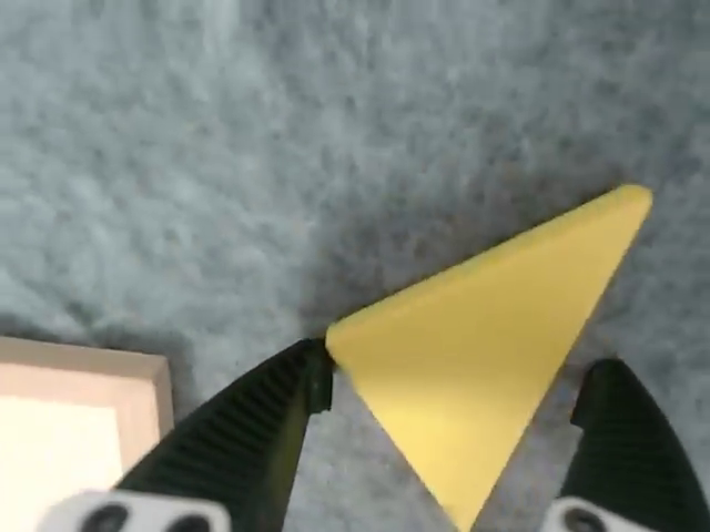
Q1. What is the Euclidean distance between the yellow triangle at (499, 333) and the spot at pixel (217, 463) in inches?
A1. About 2.3 inches

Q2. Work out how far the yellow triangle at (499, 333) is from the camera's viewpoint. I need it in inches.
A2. About 4.0 inches

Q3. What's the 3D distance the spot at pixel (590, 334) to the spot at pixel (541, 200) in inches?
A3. About 1.3 inches

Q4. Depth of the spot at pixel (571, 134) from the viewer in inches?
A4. About 3.6 inches

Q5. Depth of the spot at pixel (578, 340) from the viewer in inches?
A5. About 4.3 inches

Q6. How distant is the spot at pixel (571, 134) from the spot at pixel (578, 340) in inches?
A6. About 1.8 inches

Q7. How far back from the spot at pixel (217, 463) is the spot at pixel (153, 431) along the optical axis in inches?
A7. About 1.2 inches

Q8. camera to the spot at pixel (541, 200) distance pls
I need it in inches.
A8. About 3.8 inches

